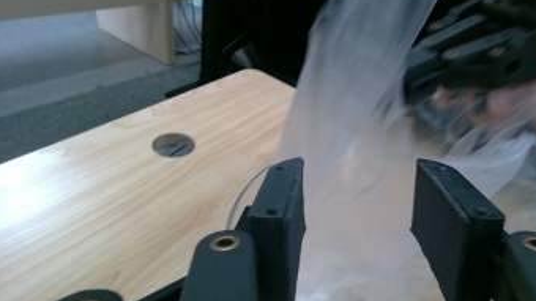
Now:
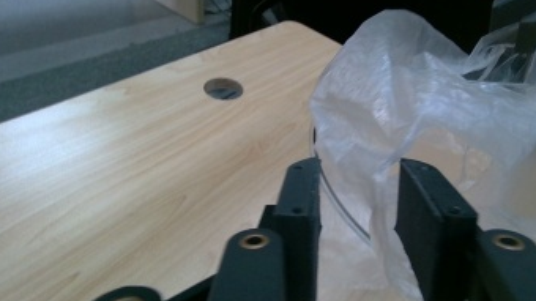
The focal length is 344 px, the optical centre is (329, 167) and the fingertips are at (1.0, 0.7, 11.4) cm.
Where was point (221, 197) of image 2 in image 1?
[160, 270]
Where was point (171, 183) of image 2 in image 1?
[104, 257]
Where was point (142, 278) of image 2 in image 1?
out of view
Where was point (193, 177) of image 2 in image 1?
[130, 248]
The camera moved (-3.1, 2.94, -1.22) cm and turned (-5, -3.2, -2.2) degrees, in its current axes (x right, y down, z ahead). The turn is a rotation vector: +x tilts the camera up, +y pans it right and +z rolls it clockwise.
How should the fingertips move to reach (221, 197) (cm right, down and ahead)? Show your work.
Match in image 1: (160, 270)
Lens distortion: small
Without the rotation = (160, 270) rotated by (5, 3.2, 2.2) degrees = (183, 230)
Shift in x = 183 - 221 = -38 px
Pixels from centre = 183 - 329 = -146 px
Depth = (focal length * move right - pixels from centre * move ahead) / shift = (344 * (-3.1) - (-146) * (-1.22)) / (-38) = (-1066.4 - 178.12) / (-38) = -1244.52 / (-38) = 32.8 cm
Right of the camera = (x - centre x) * depth / focal length = (221 - 329) * 32.8 / 344 = -10.3 cm
Down from the camera = (y - centre y) * depth / focal length = (197 - 167) * 32.8 / 344 = 2.9 cm
From the fingertips = (right, down, depth) - fingertips = (-10.3, 2.9, 32.8) - (1.0, 0.7, 11.4) = (-11.3, 2.2, 21.4) cm
Between the fingers? no
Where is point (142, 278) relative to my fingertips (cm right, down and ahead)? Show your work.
Match in image 1: out of view, so can't triangulate
Depth: about 25.7 cm
Right of the camera: about -14.1 cm
Down from the camera: about 8.4 cm
From the fingertips = (right, down, depth) - fingertips = (-14.1, 8.4, 25.7) - (1.0, 0.7, 11.4) = (-15.1, 7.7, 14.3) cm
Between the fingers? no
